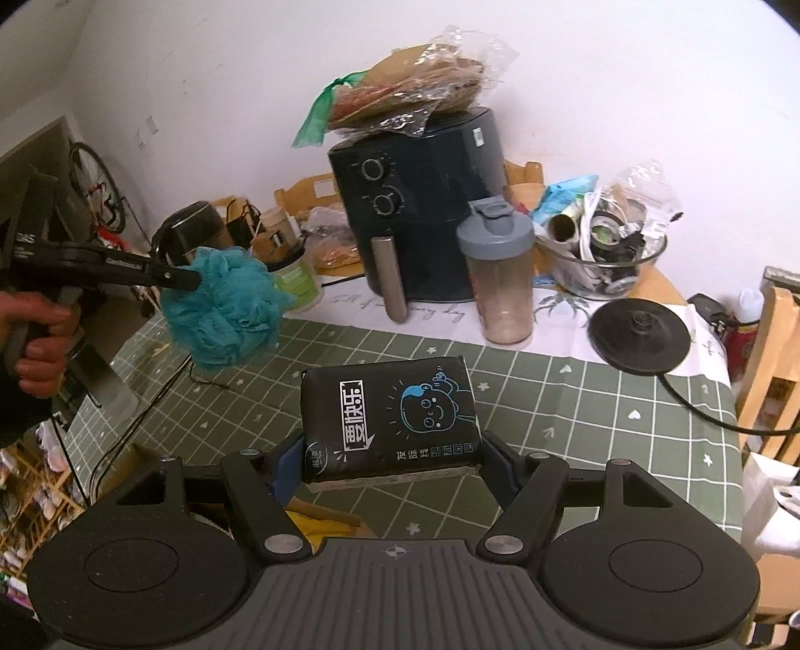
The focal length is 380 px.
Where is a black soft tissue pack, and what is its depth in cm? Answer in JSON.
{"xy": [389, 421], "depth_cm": 13.1}
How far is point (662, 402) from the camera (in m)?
0.356
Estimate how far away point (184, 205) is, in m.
1.474
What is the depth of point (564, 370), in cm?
44.1
